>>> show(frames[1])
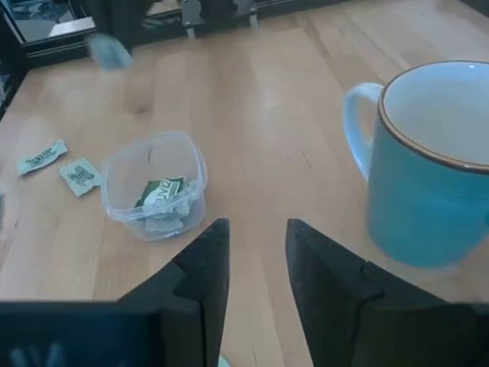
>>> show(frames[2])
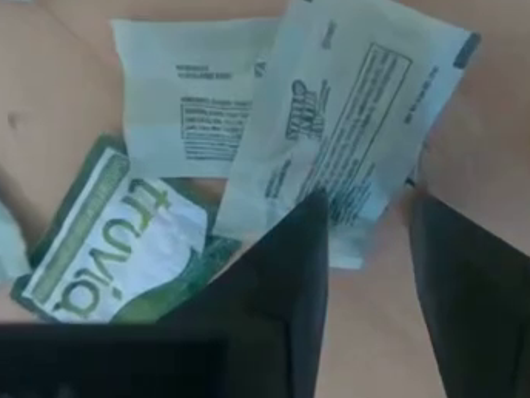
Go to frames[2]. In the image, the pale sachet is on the right.
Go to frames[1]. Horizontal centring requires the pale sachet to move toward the right.
